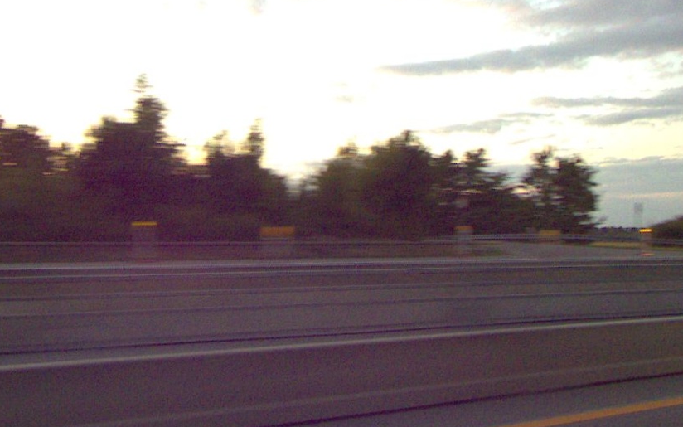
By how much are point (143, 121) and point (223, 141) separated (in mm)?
8969

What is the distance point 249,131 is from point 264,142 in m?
1.09

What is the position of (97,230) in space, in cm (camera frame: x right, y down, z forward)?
(-1059, 70, 3424)

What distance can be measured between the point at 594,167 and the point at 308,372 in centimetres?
6614

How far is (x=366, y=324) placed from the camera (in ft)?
37.4

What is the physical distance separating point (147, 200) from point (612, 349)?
32084mm

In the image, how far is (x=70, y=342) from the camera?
9008 millimetres

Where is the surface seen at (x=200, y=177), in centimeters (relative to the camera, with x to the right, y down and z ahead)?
(-764, -190, 4337)

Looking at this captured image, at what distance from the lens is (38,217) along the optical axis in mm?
32339

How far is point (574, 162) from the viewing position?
2663 inches

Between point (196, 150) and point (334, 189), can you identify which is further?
point (334, 189)

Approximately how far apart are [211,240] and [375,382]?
106ft

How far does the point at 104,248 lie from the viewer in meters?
31.0

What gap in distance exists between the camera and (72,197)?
34.8m

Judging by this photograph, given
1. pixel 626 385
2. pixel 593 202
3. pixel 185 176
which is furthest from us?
pixel 593 202

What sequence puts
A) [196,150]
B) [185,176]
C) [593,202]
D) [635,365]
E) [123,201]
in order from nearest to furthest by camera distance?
1. [635,365]
2. [123,201]
3. [196,150]
4. [185,176]
5. [593,202]

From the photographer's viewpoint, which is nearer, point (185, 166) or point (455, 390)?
point (455, 390)

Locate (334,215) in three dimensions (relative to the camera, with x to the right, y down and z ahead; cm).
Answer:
(-52, 14, 4623)

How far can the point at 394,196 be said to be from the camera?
51202 mm

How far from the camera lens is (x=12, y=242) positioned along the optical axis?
2841cm

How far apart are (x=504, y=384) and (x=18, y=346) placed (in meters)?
5.14

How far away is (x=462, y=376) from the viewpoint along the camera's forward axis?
702 cm

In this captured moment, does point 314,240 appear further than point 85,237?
Yes
